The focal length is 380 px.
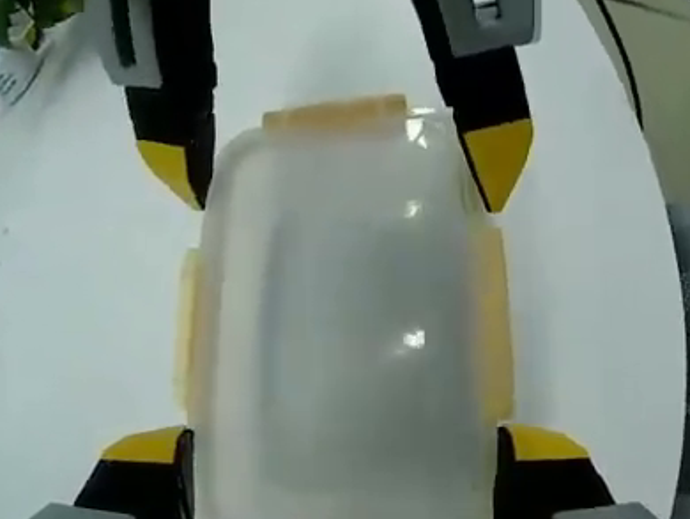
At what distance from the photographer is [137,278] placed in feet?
0.760

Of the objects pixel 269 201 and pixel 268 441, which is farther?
pixel 269 201

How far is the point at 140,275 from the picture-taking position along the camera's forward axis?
232 millimetres

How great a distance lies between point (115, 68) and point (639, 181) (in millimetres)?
272

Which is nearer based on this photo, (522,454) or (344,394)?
(522,454)

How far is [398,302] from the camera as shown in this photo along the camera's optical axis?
175mm

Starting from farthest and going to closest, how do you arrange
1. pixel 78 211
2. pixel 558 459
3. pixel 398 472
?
pixel 78 211 → pixel 398 472 → pixel 558 459

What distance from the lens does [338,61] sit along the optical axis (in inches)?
9.91

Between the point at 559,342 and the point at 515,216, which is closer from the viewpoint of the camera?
the point at 559,342

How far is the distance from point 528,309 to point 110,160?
0.340 meters

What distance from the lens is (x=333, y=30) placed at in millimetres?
265

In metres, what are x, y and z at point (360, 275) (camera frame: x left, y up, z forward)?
(-0.007, -0.008, 0.181)

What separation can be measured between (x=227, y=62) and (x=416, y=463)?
32.2 cm

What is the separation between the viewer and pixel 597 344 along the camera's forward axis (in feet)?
0.525

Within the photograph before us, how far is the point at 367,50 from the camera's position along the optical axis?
250mm

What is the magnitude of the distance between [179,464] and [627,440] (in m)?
0.206

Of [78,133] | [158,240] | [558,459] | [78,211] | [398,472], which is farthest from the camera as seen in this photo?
[78,133]

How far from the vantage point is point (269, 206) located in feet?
0.634

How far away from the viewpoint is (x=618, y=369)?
0.153 metres

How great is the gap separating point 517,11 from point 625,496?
8.92 inches

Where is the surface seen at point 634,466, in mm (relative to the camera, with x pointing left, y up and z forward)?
(-154, -113, 133)

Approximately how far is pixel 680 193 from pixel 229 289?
1.344 meters

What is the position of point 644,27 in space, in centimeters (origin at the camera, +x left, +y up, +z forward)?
(-135.3, 106.5, 103.5)
